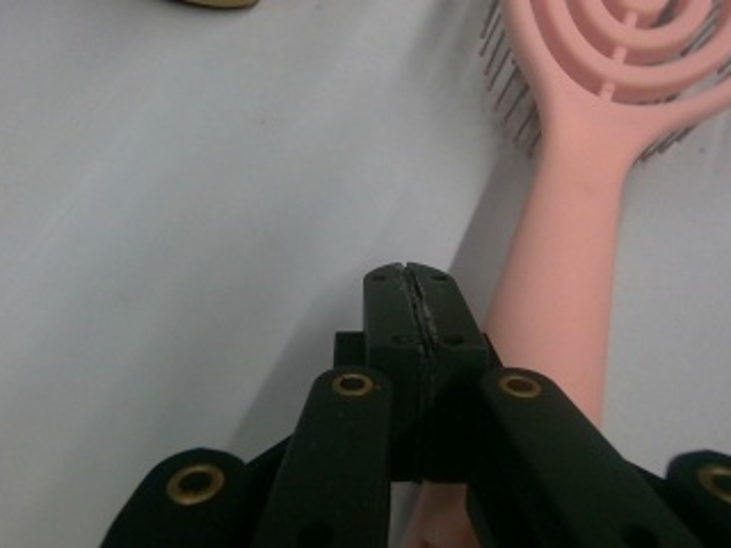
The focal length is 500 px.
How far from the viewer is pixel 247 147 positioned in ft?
0.475

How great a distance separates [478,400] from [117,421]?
0.090 meters

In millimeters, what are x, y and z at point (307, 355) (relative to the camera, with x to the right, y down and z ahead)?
(-15, 20, 124)

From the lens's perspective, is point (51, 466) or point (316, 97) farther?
point (316, 97)

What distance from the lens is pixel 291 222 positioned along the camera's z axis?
136 mm

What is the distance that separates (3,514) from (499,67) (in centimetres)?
17.8

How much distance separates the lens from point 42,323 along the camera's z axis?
0.126 metres

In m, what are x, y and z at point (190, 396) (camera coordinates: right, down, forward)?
(-0.043, 0.030, 0.120)

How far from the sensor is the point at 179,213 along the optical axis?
137 mm

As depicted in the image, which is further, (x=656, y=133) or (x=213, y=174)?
(x=213, y=174)

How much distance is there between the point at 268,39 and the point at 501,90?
0.076m

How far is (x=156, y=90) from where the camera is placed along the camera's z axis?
15.2 cm

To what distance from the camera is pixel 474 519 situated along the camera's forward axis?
74 mm

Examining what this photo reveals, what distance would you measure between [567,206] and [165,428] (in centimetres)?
10.7

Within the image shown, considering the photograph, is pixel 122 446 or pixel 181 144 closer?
pixel 122 446

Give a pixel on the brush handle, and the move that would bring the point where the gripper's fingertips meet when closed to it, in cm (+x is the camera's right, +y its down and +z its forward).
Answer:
(563,284), offset (3.4, -0.5, -0.7)

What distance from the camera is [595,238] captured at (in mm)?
110

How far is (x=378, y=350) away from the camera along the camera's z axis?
78 mm
